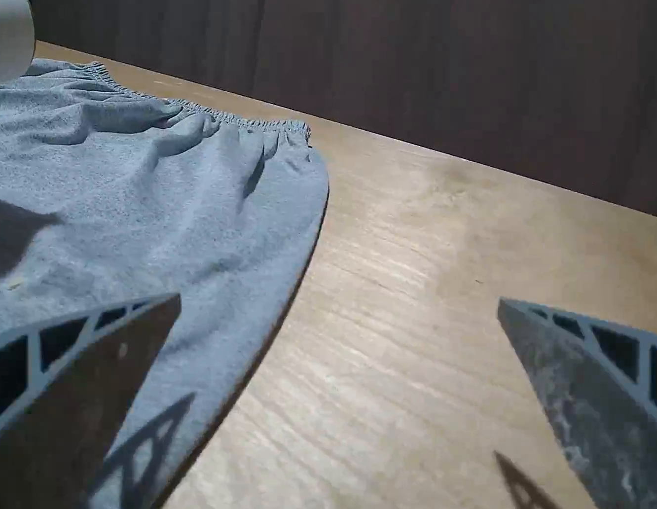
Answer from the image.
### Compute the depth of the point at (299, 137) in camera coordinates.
That's 35.5 cm.

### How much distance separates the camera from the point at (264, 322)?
The depth is 17.1 cm.

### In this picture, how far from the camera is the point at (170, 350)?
I'd estimate 15.1 cm.

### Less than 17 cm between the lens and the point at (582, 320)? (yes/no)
Yes.

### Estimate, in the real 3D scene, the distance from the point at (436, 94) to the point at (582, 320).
Roughly 104.8 cm in a straight line.

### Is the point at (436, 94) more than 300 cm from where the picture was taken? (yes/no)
No.

